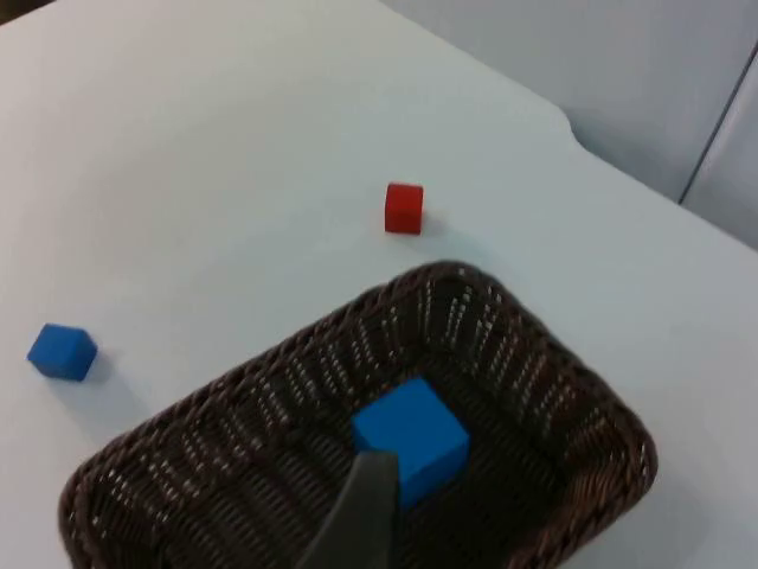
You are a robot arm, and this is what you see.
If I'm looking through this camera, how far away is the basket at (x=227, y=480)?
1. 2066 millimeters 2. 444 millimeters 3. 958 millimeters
2
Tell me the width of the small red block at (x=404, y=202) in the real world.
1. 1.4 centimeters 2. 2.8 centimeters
2
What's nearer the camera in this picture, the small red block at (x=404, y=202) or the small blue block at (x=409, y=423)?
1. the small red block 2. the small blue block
2
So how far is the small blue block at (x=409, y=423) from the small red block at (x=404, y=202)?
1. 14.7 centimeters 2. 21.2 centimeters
2
